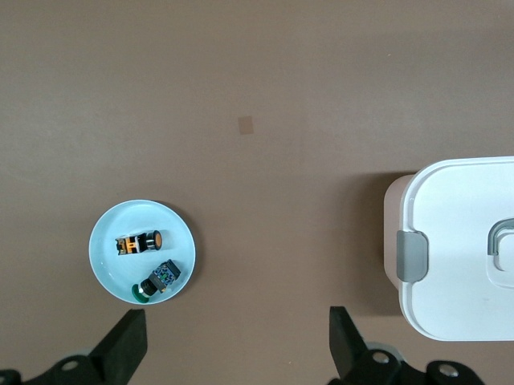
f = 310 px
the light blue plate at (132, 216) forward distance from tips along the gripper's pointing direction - 14.9 inches
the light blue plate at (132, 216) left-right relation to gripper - left
